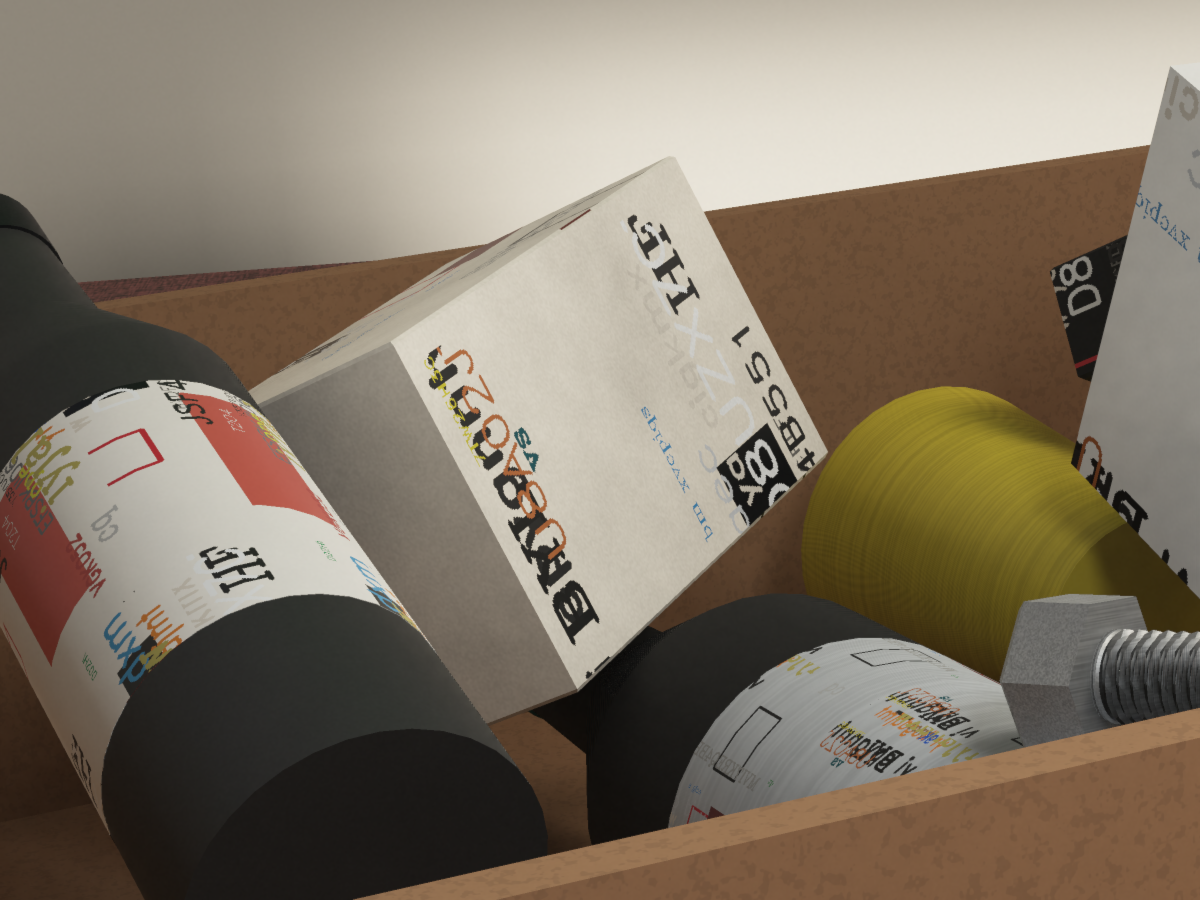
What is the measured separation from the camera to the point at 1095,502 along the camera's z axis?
2.412ft

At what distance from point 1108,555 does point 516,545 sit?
163 millimetres

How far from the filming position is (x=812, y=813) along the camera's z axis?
0.410 metres

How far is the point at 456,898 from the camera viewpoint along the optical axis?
0.391 meters

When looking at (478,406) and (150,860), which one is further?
(478,406)

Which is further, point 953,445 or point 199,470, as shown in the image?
point 953,445

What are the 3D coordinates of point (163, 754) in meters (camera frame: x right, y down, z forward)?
(-0.067, 0.047, 0.507)

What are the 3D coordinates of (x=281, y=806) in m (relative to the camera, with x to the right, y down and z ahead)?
(-0.047, 0.053, 0.491)

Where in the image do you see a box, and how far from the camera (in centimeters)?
[552,435], 64.4 centimeters

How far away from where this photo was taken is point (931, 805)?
1.352ft

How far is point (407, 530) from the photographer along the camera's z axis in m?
0.625

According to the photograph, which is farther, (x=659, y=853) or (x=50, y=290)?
(x=50, y=290)

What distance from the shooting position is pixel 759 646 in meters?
0.619

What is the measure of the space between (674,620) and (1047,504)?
13.0 cm

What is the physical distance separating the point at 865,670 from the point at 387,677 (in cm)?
12.0

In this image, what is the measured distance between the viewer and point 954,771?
0.421 metres

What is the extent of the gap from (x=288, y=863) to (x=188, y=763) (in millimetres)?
22

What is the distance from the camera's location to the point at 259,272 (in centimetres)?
521.1
